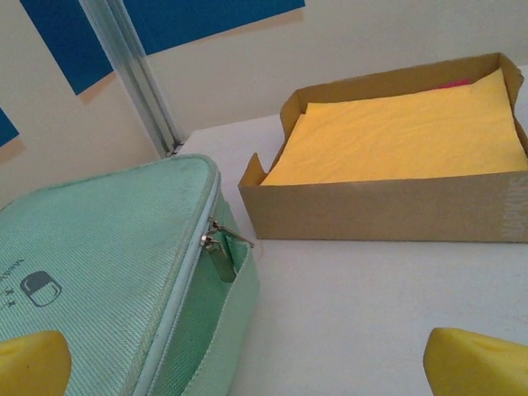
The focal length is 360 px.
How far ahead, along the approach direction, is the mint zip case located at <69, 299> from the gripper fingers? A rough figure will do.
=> Looks like 3 in.
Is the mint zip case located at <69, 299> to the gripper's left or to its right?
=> The answer is left.
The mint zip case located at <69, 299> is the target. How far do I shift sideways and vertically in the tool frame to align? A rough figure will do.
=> Move 4 in left and 2 in down.
